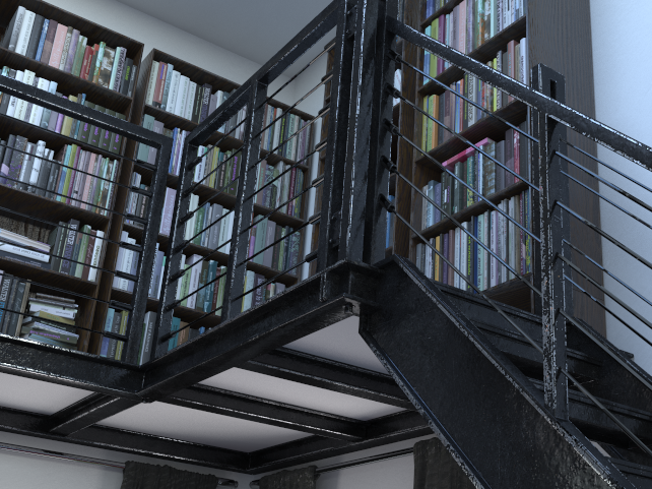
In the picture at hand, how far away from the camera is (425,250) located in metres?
2.92

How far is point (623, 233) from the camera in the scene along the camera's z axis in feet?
8.43

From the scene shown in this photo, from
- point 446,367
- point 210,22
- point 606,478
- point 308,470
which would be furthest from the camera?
point 210,22

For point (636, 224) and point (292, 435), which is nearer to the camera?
point (636, 224)

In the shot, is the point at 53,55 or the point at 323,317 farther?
the point at 53,55

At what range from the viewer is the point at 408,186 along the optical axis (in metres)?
3.15

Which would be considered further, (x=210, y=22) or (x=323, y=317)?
(x=210, y=22)

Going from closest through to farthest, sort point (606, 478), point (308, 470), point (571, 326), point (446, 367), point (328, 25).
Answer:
point (606, 478) → point (446, 367) → point (571, 326) → point (328, 25) → point (308, 470)

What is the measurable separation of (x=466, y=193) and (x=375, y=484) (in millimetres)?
1128

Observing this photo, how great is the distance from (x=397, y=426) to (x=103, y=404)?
100cm

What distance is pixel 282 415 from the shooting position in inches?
122

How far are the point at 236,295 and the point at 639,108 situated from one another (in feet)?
4.31

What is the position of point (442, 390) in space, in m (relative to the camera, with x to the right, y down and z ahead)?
(0.22, 0.28, 1.71)

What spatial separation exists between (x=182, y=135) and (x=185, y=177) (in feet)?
3.27

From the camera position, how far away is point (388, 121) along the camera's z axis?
7.14ft

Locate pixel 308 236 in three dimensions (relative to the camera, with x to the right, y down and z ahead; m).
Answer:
(-0.08, -0.04, 4.22)

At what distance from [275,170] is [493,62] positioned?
1.57 m

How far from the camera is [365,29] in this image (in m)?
2.26

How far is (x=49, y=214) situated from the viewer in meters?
3.68

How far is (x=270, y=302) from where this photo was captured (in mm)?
2214

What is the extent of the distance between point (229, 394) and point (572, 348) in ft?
4.07

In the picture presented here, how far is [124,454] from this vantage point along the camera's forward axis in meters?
3.71

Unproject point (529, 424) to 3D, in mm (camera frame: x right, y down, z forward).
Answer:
(341, 301, 1489)
